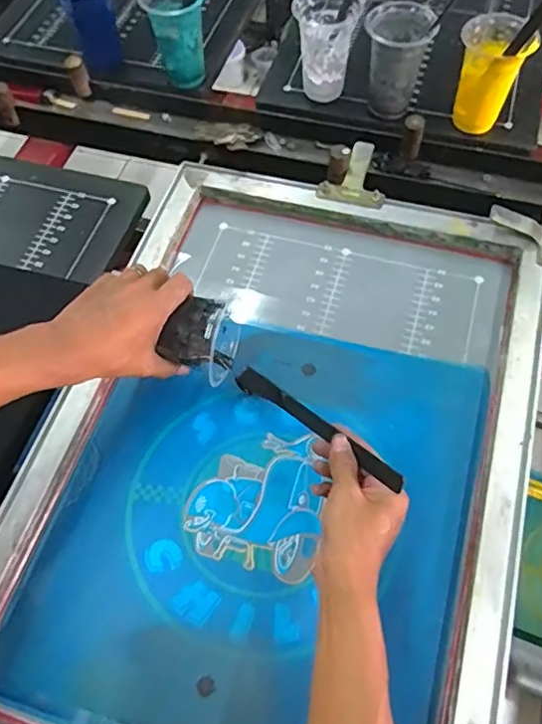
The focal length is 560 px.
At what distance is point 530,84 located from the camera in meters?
0.830

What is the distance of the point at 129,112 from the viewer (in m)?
0.846

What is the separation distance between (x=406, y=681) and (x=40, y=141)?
33.62 inches

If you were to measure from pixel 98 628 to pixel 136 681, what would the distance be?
0.059 m

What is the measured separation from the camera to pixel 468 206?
67.9cm

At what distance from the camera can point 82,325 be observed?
46.4cm

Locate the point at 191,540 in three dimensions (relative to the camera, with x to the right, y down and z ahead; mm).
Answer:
(-76, 171, 527)

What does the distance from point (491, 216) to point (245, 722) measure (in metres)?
0.582

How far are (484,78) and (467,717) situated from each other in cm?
71.3

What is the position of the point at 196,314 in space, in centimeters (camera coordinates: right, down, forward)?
(-6.8, -4.3, 51.1)

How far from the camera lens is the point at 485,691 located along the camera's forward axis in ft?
1.427

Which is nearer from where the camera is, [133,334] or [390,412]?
[133,334]

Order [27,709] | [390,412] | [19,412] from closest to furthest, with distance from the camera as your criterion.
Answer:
[27,709] → [390,412] → [19,412]

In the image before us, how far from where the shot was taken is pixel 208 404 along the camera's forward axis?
0.595 metres

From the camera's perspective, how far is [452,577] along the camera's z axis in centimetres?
50.1

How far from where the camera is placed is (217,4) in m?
1.005

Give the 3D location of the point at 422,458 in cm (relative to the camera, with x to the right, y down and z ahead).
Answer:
(15.6, 10.0, 57.2)

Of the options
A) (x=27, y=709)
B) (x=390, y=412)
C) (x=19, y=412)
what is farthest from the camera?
(x=19, y=412)

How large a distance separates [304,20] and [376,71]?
12.1cm

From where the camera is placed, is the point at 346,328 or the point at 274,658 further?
the point at 346,328

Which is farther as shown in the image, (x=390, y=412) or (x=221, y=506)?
(x=390, y=412)

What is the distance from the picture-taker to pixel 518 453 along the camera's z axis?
1.732 feet

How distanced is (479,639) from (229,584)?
0.723 ft
